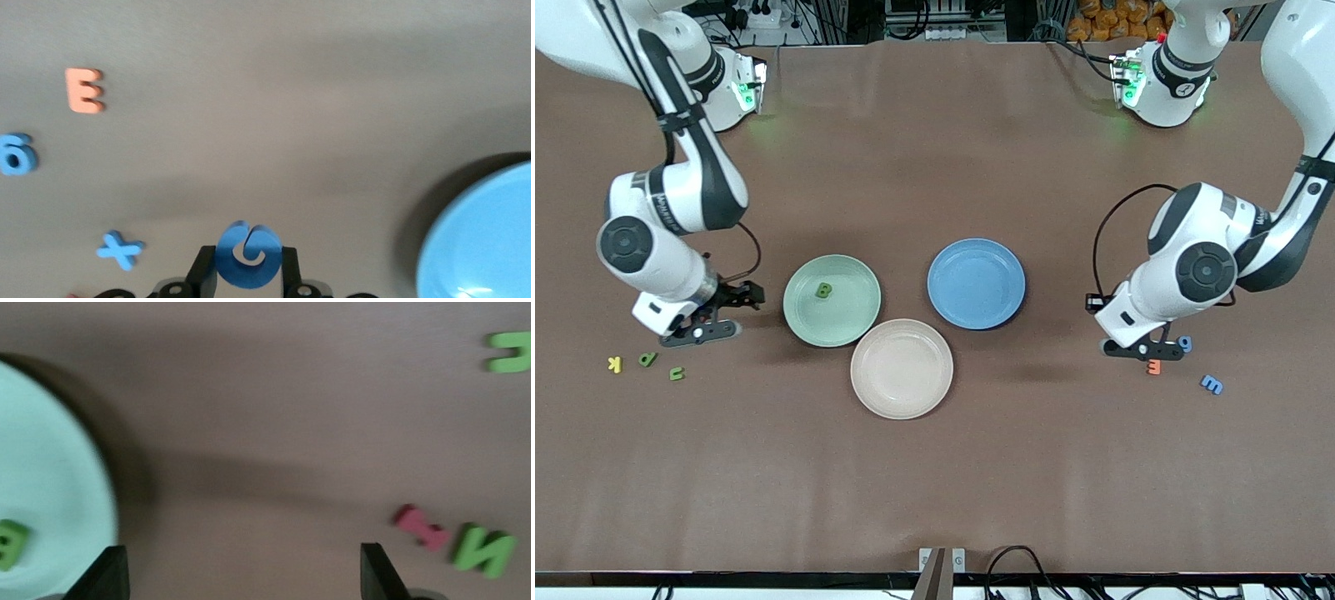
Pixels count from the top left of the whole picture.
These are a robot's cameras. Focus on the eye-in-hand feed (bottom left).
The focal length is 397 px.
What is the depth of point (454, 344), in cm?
23.3
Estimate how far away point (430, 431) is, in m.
0.24
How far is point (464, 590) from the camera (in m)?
0.27
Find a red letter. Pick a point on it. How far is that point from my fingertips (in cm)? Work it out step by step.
Where the fingertips would meet: at (244, 550), depth ≈ 16.4 cm
Red letter: at (423, 528), depth ≈ 24.9 cm
Forward = object depth − fingertip depth = 24.9 − 16.4 = 8.5 cm
Right of the fingertips ≈ 10.8 cm
Down from the fingertips ≈ 1.7 cm
Total distance = √(forward² + right² + down²) = √(8.5² + 10.8² + 1.7²) = 13.8 cm
